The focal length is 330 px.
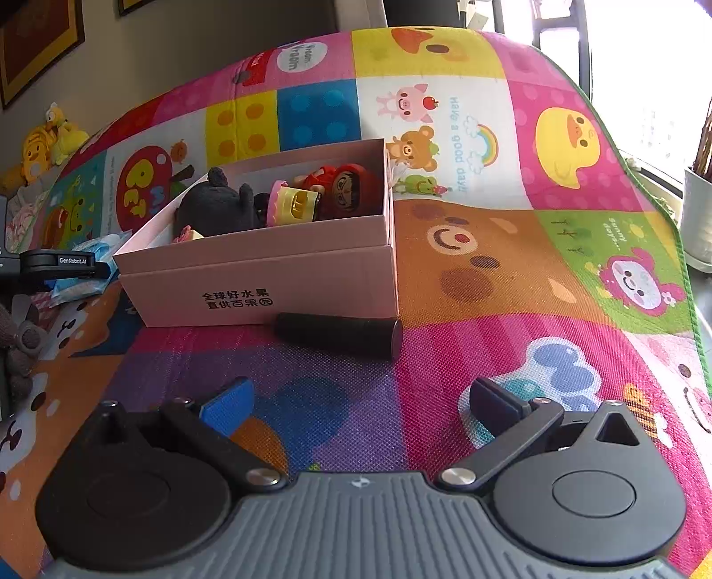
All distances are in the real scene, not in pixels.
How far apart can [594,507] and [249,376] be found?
0.582 feet

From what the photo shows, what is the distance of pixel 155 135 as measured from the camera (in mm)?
363

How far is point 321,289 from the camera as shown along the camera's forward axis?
191mm

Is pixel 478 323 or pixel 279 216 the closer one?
pixel 478 323

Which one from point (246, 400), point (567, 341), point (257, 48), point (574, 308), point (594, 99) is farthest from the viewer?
point (594, 99)

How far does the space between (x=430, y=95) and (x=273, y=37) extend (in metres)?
0.967

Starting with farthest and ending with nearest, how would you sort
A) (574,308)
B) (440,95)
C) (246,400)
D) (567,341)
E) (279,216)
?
(440,95) → (279,216) → (574,308) → (567,341) → (246,400)

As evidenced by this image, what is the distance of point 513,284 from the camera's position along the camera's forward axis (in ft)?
0.708

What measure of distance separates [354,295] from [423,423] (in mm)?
84

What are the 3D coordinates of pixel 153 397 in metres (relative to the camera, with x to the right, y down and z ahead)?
(-0.129, 0.062, 0.173)

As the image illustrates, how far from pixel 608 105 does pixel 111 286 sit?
110.40 inches

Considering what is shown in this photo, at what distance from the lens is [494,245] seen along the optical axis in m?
0.264

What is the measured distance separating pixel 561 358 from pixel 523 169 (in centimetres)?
29.7

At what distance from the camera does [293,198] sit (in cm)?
27.6

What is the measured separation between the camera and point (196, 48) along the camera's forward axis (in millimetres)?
861

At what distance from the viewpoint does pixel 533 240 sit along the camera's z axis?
1.009 ft

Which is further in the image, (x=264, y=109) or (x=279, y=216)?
(x=264, y=109)

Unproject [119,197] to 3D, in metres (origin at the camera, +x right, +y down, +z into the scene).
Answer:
(-0.351, -0.150, 0.376)

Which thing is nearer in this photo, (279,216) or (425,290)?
(425,290)

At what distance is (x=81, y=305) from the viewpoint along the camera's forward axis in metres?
0.281

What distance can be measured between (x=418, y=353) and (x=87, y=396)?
237mm

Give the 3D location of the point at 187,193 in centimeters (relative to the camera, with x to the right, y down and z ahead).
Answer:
(-15.0, -9.2, 25.2)

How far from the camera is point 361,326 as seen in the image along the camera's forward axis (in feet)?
0.583
